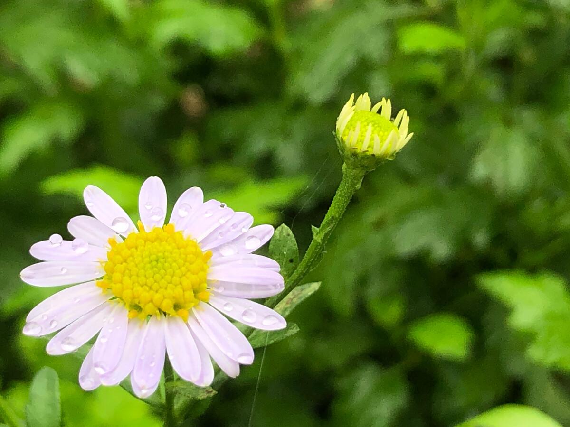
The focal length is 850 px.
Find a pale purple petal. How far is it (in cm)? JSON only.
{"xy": [63, 309], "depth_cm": 8.0}
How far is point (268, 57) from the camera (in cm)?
20.7
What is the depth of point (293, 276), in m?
0.09
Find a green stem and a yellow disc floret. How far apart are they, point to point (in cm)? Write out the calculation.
Green stem: pixel (325, 227), depth: about 8.4 cm
Yellow disc floret: pixel (156, 273), depth: about 8.4 cm
Gap across the image: about 1.7 cm
Depth gap = 8.4 - 8.4 = 0.0 cm
Straight-line distance = sqrt(gap across the image^2 + depth gap^2) = sqrt(1.7^2 + 0.0^2) = 1.7 cm
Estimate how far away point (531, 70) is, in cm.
18.4
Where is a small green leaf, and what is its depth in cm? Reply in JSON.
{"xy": [442, 336], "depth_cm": 15.3}
